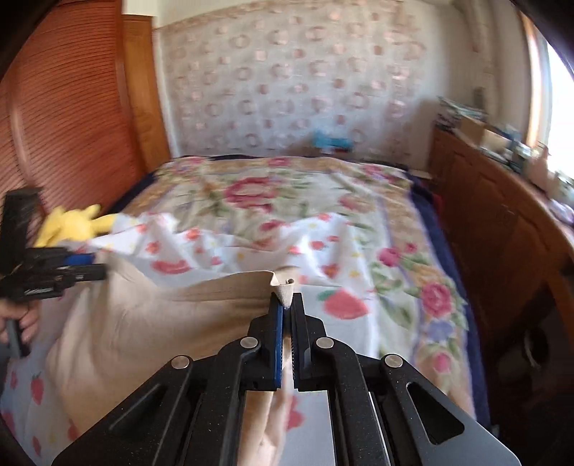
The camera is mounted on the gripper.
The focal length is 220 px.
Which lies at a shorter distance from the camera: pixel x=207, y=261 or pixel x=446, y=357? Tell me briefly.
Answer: In the comparison between pixel x=207, y=261 and pixel x=446, y=357, the closer to the camera is pixel x=446, y=357.
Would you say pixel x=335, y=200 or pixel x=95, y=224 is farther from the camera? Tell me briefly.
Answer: From the camera's viewpoint, the farther of pixel x=335, y=200 and pixel x=95, y=224 is pixel x=335, y=200.
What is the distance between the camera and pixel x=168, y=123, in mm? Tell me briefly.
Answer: Relative to the camera, pixel x=168, y=123 sits at a depth of 1712mm.
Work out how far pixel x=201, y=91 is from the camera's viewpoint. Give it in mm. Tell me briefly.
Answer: The distance between the lens and pixel x=201, y=91 is 1514mm.
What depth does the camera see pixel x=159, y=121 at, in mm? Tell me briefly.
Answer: The range from the camera to pixel x=159, y=121 is 1624mm.
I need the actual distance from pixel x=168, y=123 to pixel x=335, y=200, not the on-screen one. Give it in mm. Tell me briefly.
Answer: The direct distance between pixel x=168, y=123 and pixel x=335, y=200 works out to 1865mm.
